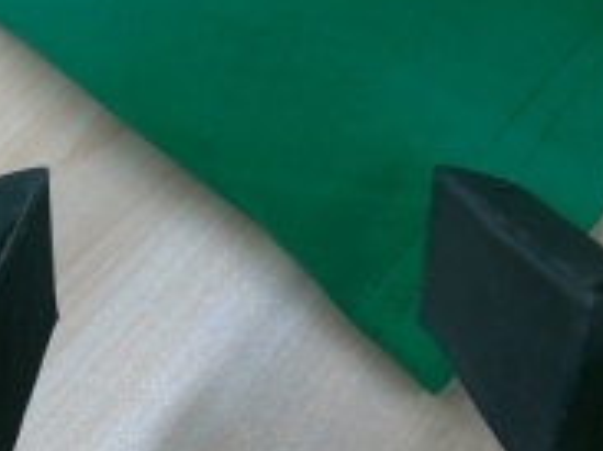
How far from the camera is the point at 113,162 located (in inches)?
6.73

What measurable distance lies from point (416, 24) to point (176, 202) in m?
0.07

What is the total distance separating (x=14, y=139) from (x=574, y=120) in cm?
13.4

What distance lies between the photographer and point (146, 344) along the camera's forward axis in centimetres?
15.1

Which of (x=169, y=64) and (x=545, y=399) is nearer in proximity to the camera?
(x=545, y=399)

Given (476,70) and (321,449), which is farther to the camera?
(476,70)

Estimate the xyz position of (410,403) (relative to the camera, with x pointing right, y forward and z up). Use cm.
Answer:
(2.0, 14.6, -3.4)

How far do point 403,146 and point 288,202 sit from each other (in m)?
0.03

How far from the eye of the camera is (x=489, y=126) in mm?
169

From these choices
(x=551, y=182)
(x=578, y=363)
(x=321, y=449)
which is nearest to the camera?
(x=578, y=363)

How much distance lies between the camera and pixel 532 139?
0.551 feet

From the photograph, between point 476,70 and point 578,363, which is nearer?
point 578,363

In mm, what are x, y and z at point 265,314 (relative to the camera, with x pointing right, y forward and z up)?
(-8, 154, -19)

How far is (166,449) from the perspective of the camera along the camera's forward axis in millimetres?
142

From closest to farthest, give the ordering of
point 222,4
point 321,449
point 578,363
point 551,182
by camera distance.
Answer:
point 578,363, point 321,449, point 551,182, point 222,4

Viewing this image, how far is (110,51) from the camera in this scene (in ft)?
0.60

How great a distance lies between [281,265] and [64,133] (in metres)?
0.07

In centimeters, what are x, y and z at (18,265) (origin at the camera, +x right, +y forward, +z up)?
(-3.4, 8.2, -0.5)

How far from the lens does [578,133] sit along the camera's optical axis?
16.9 centimetres

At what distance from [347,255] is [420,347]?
24 mm

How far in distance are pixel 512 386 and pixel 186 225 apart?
0.303 feet

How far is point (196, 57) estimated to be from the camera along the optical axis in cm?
18.0

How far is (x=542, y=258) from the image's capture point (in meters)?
0.08
